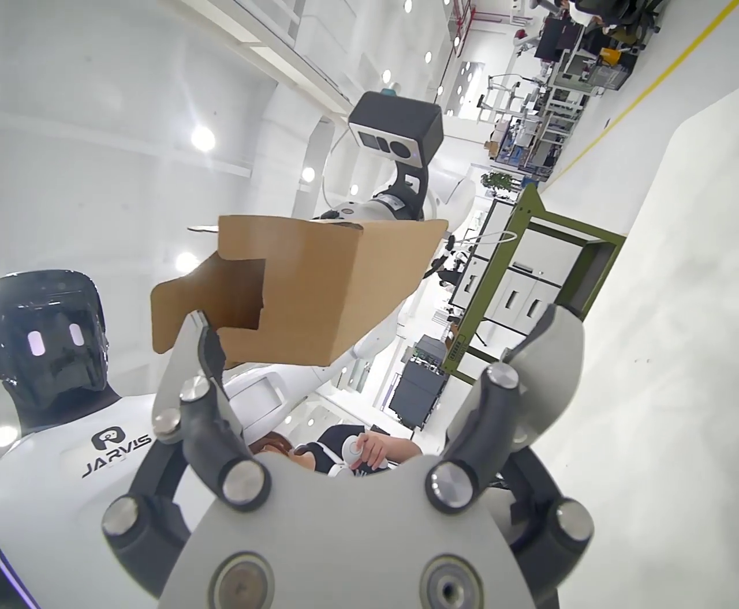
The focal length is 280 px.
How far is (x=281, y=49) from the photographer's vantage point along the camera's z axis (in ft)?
11.763

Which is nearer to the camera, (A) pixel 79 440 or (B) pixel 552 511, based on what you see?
(B) pixel 552 511

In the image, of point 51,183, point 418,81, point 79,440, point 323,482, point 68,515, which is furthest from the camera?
point 418,81

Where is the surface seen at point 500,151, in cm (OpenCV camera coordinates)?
(315.8, -307.1, 571.3)

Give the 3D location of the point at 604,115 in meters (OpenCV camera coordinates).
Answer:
(3.235, -2.296, 3.186)

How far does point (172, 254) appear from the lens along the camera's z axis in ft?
12.221

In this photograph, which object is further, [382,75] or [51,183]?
[382,75]

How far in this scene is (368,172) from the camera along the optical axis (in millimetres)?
6319

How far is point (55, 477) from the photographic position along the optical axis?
0.259m

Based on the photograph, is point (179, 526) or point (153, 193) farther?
point (153, 193)

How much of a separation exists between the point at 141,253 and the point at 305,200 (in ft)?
8.856

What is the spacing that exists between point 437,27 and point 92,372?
344.28 inches

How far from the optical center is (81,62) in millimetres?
2399

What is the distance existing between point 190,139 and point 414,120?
14.289 ft

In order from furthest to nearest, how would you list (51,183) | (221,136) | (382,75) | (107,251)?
(382,75), (221,136), (107,251), (51,183)

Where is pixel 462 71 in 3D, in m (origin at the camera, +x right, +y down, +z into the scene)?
(2.552, -5.196, 6.100)

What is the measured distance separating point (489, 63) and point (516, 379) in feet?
26.705

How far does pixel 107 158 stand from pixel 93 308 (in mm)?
3580

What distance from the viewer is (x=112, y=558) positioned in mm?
247

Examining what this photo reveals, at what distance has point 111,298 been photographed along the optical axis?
3290mm

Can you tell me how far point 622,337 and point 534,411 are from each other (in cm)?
42.8

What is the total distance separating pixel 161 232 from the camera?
11.637ft

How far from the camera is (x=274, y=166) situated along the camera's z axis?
4522 mm
